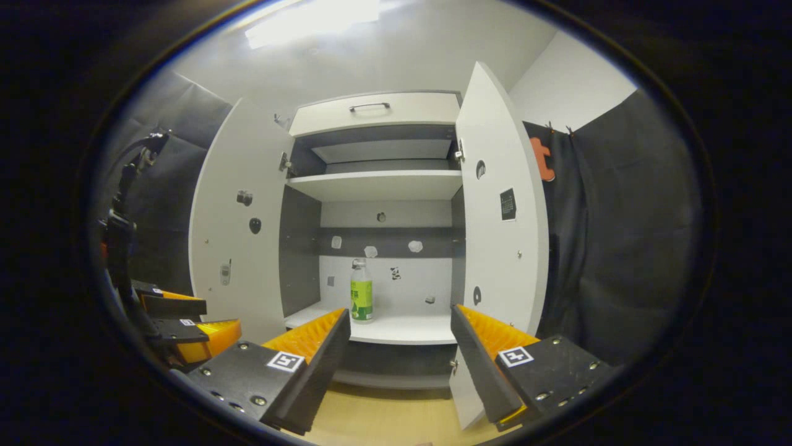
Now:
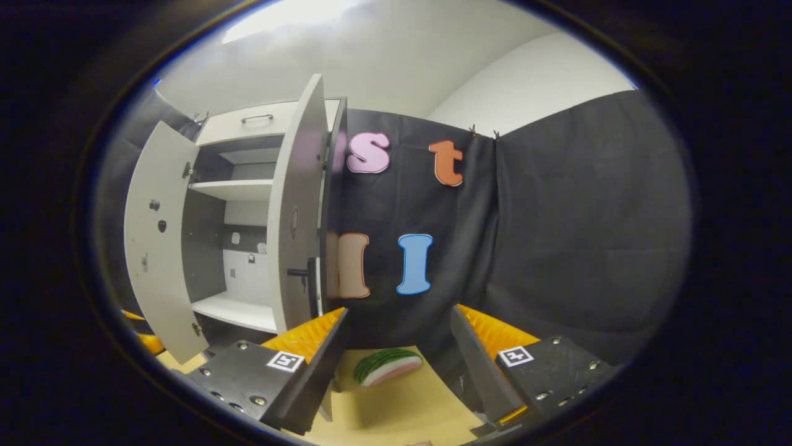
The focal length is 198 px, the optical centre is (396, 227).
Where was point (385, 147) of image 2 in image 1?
hidden
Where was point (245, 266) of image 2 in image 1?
[348, 273]
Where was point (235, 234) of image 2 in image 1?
[336, 238]
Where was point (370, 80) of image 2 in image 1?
[430, 82]
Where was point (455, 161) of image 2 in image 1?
[545, 157]
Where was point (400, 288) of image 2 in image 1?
hidden
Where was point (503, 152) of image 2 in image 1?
[579, 147]
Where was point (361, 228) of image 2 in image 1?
hidden
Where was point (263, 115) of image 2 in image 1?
[377, 103]
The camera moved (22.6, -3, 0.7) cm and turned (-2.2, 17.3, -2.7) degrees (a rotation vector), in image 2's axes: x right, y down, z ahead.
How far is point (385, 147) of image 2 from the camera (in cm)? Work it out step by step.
Match in image 1: hidden, so can't triangulate
Depth by eye ≈ 84.4 cm
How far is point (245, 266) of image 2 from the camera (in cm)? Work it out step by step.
Match in image 1: (348, 273)
Lens distortion: too large to triangulate
Depth by eye ≈ 64.0 cm
